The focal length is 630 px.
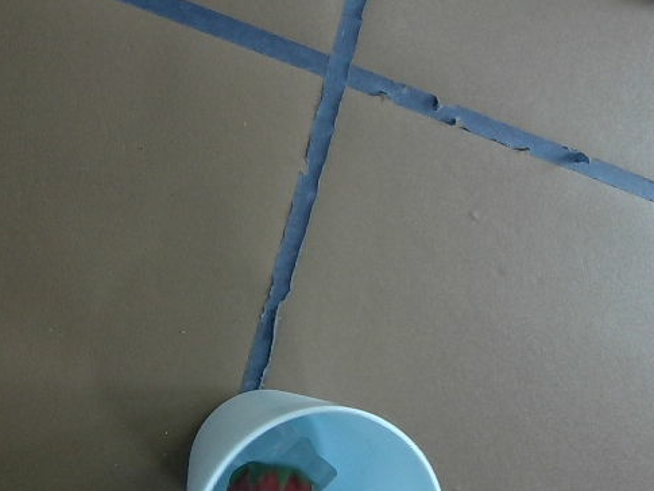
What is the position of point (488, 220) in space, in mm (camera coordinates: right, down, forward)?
(74, -11, 292)

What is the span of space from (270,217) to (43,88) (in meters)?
0.099

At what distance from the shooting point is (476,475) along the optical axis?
11.33 inches

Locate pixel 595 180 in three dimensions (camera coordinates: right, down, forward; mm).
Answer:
(131, -32, 312)

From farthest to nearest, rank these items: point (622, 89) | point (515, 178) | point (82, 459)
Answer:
point (622, 89) → point (515, 178) → point (82, 459)

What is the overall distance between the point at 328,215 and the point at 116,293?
0.301 feet

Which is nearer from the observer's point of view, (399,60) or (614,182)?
(399,60)

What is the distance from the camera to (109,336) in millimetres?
237

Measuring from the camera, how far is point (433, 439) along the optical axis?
28.1 centimetres

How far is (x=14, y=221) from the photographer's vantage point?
8.91 inches

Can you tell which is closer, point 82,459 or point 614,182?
point 82,459

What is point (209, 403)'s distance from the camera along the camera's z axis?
0.248m

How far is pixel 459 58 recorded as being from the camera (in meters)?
0.288

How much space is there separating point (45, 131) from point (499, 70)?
0.200m

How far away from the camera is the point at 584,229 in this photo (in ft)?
1.016

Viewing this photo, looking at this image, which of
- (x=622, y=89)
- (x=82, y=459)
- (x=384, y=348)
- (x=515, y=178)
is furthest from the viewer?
(x=622, y=89)

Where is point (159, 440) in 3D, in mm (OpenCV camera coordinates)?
(-65, 76, 242)

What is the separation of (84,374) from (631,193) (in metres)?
0.269

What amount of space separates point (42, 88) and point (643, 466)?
32.6 centimetres

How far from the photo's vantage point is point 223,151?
252mm

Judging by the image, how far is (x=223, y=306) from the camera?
251 mm

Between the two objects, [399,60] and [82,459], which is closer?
[82,459]

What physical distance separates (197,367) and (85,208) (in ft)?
0.248
